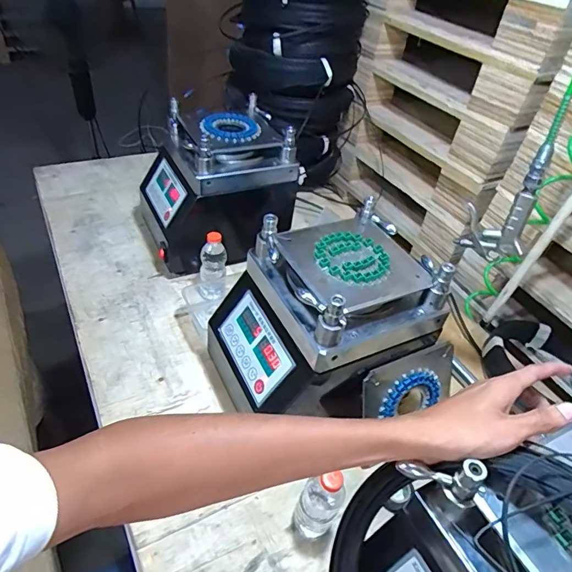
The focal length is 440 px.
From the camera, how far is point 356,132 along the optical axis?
132.6 cm

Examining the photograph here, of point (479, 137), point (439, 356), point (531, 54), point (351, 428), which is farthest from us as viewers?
point (479, 137)

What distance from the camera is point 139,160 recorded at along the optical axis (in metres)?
1.239

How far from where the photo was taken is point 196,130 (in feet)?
3.021

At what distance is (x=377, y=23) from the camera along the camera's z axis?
1161mm

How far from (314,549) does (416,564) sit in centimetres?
20.5

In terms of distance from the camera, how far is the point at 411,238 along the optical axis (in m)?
1.226

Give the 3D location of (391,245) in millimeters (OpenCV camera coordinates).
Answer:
(159, -62, 665)

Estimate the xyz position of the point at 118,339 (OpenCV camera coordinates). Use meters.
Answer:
(-0.308, 0.097, 0.811)

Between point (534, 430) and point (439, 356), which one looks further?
point (439, 356)

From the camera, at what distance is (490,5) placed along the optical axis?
1076 mm

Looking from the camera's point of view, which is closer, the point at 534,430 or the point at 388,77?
the point at 534,430

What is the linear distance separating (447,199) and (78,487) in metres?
1.036

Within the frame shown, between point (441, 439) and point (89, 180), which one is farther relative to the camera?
point (89, 180)

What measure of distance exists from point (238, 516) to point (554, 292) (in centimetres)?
73.7

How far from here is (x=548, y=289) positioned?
0.903 metres

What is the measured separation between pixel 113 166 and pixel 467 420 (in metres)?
1.128

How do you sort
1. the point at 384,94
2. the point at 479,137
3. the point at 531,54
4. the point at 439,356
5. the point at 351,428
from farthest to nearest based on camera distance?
the point at 384,94
the point at 479,137
the point at 531,54
the point at 439,356
the point at 351,428

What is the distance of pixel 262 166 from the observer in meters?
0.868

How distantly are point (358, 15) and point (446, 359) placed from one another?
0.902 meters

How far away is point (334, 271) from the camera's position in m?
0.586

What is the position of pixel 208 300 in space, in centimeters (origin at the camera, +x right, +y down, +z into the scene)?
(-15.8, 2.8, 89.8)

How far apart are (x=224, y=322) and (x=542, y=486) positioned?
46.2 centimetres
